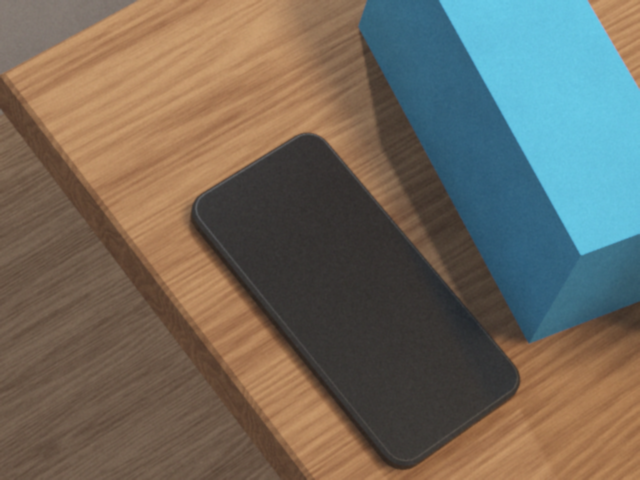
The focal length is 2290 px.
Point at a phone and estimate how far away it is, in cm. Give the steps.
Location: (355, 300)
Endpoints: (248, 164), (463, 431)
Apparent size = √((463 − 248)² + (431 − 164)²) = 343 px
True size ≈ 15.0 cm
Depth = focal length × true size / apparent size = 2290 × 15.0 / 343 = 100.1 cm
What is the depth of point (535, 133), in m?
0.934
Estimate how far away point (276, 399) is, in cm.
95.7
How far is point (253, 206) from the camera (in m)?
0.987
